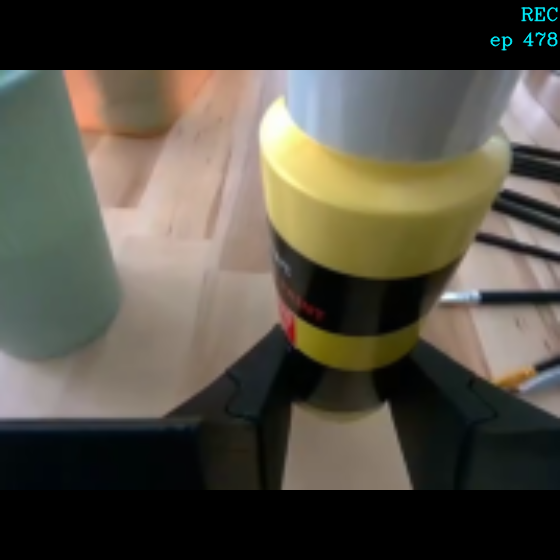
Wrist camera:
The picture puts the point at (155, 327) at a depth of 172 mm.
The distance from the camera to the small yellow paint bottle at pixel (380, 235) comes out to 48 mm.
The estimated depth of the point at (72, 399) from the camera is 151 mm.
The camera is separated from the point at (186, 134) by 276 mm.
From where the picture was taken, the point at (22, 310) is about 132 mm away.
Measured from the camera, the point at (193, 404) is 64 mm away.
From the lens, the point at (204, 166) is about 251 mm away.
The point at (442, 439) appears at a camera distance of 66 mm.
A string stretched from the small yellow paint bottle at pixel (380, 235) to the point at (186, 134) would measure 261 mm.
